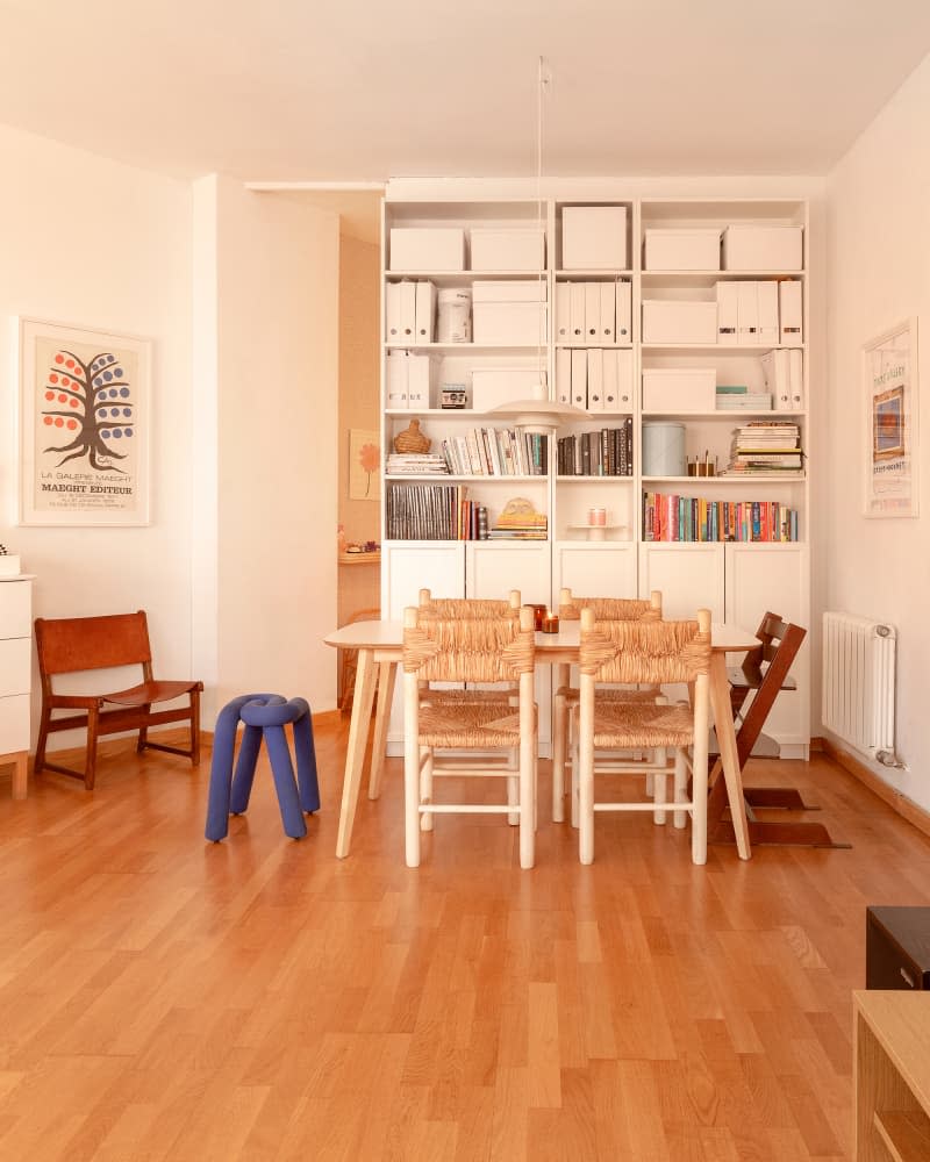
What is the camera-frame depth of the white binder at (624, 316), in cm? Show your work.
Edges: (623, 281), (623, 344)
Real size parallel to the image plane ≈ 33.2 cm
Apparent size = 344 - 281 = 63 px
Focal length ≈ 990 px
Distance from the camera = focal length * real size / apparent size = 990 * 33.2 / 63 = 521.7 cm
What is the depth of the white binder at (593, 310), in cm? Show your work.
Edges: (592, 283), (593, 344)
Real size parallel to the image plane ≈ 32.0 cm
Apparent size = sqrt((593 - 592)^2 + (344 - 283)^2) = 61 px
Distance from the camera = focal length * real size / apparent size = 990 * 32.0 / 61 = 519.3 cm
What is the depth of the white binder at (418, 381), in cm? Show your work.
Edges: (418, 354), (418, 410)
Real size parallel to the image plane ≈ 29.7 cm
Apparent size = 410 - 354 = 56 px
Distance from the camera = focal length * real size / apparent size = 990 * 29.7 / 56 = 525.1 cm
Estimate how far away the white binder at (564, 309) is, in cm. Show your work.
Edges: (563, 283), (563, 343)
Real size parallel to the image plane ≈ 31.5 cm
Apparent size = 343 - 283 = 60 px
Distance from the camera = focal length * real size / apparent size = 990 * 31.5 / 60 = 519.8 cm
